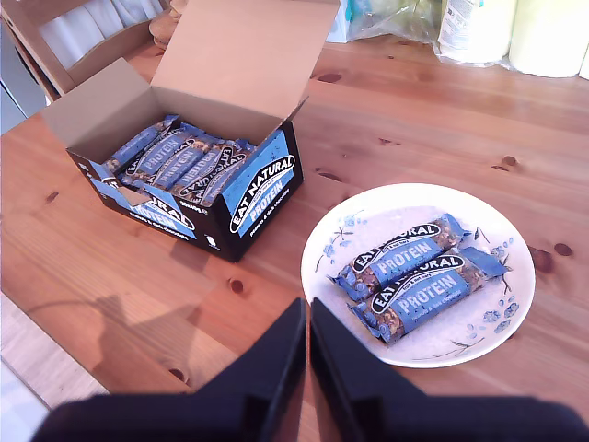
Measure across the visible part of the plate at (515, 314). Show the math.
True size ≈ 19.1 cm
Opposite edges: (336, 206), (507, 339)
Size in the image = sqrt((507 - 336)^2 + (339 - 206)^2) = 217 px
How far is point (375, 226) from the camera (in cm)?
42.8
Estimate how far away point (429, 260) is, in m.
0.377
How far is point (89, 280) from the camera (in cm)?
46.4
